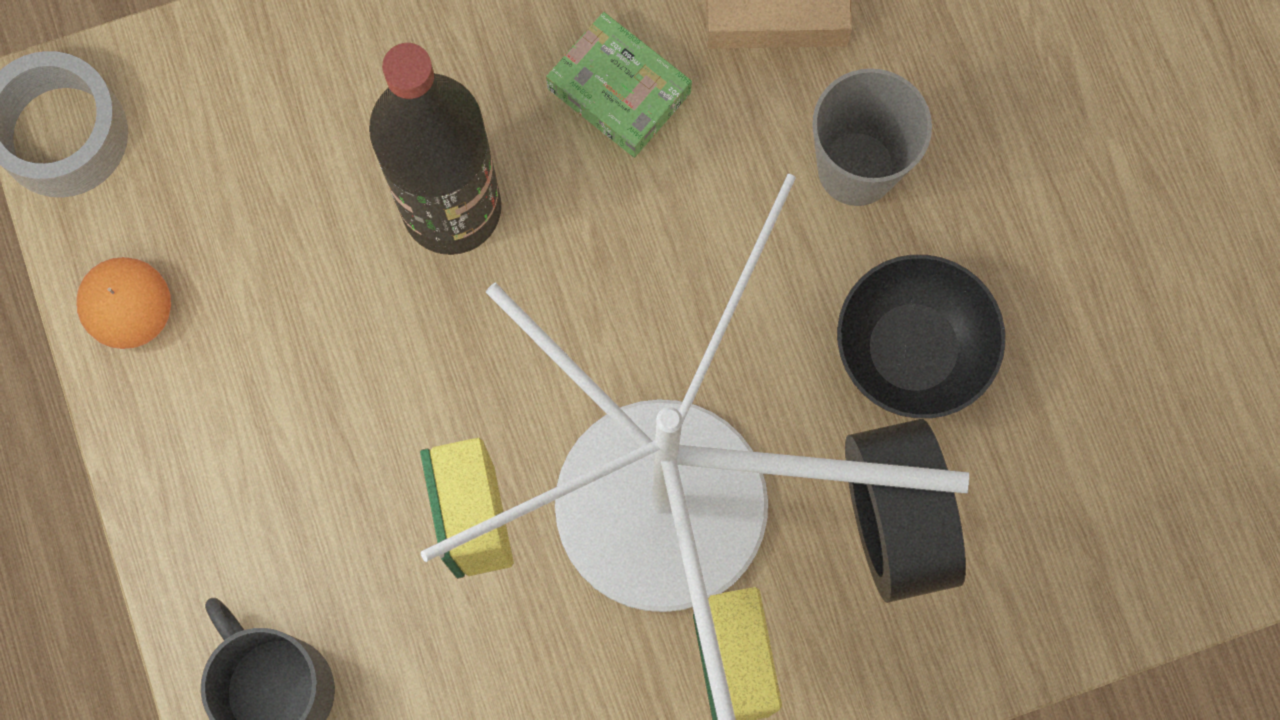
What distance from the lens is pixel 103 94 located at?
147.6cm

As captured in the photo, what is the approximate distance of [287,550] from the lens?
1454 mm

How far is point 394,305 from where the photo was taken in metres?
1.493

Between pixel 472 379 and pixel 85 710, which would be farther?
pixel 85 710

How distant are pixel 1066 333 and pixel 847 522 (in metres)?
0.219

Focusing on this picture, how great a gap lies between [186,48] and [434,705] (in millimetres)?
537

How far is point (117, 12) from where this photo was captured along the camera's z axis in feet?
7.579

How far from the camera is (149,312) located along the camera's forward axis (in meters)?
1.439

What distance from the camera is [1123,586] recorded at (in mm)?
1450

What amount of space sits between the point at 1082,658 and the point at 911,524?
297mm

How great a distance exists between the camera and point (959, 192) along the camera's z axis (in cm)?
151.2

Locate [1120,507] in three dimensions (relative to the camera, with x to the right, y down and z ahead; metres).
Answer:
(0.352, 0.108, 1.462)

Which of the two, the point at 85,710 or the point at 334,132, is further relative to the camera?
the point at 85,710

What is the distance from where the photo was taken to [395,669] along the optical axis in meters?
1.436

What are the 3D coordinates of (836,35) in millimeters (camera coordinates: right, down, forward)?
(149, -246, 1512)

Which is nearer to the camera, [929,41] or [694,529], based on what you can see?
[694,529]

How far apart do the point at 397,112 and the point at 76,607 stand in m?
1.095
